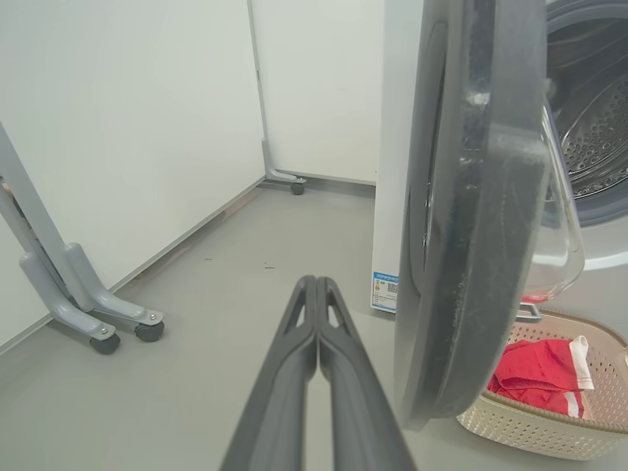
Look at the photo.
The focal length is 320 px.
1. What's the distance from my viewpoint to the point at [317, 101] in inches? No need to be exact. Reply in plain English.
It's roughly 44 in from the lens.
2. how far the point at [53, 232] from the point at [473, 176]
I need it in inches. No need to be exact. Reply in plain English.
The distance is about 32 in.
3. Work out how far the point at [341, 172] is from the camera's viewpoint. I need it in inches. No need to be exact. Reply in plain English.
Maybe 48 in.
